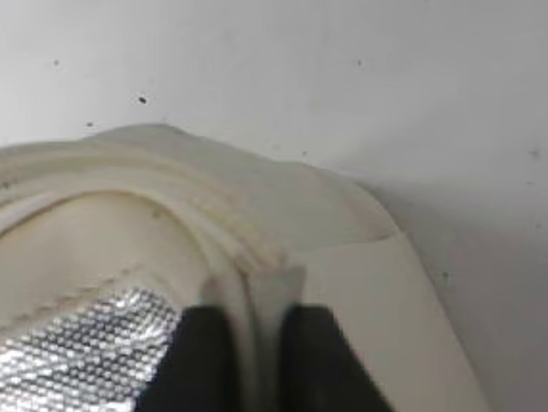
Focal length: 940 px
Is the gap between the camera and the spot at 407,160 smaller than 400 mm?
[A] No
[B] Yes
B
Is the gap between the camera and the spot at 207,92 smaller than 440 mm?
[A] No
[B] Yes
B
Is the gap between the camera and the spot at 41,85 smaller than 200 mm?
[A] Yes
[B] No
B
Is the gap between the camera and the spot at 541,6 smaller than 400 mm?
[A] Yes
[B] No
A
